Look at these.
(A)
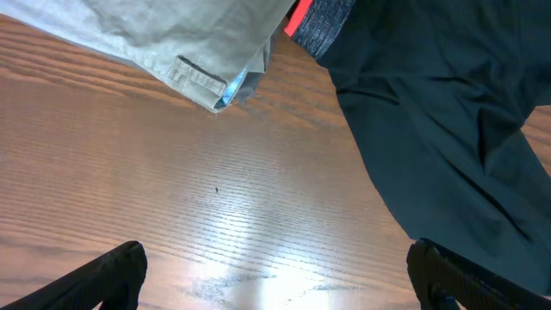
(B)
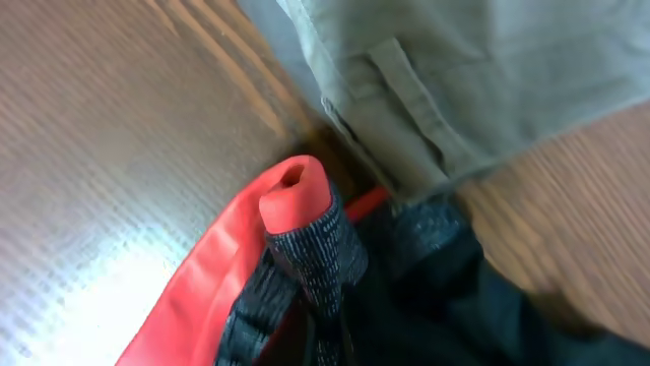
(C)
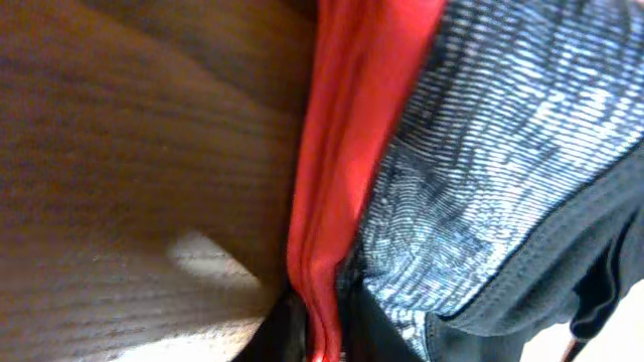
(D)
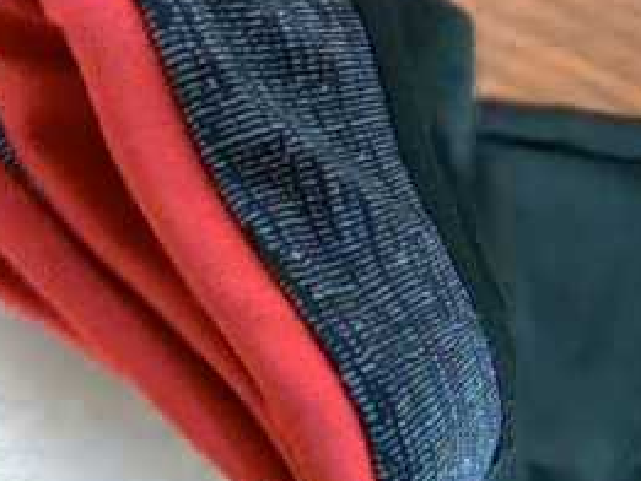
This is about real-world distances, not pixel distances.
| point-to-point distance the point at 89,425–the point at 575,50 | 21.6 centimeters |
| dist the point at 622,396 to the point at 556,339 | 4.2 centimeters |
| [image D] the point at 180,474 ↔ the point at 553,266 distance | 15.6 centimeters |
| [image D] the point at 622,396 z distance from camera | 31.6 centimeters |
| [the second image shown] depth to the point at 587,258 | 21.5 centimeters |
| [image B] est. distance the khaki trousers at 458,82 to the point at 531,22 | 5.4 centimeters |
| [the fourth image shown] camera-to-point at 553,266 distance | 30.1 centimeters |
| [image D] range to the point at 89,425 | 24.2 centimeters |
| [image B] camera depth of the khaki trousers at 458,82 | 11.3 centimeters |
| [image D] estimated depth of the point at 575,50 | 29.8 centimeters |
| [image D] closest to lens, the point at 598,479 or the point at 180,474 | the point at 180,474 |
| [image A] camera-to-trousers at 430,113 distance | 29.8 centimeters |
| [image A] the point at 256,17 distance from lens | 23.5 centimeters |
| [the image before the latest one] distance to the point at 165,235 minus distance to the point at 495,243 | -4.6 centimeters |
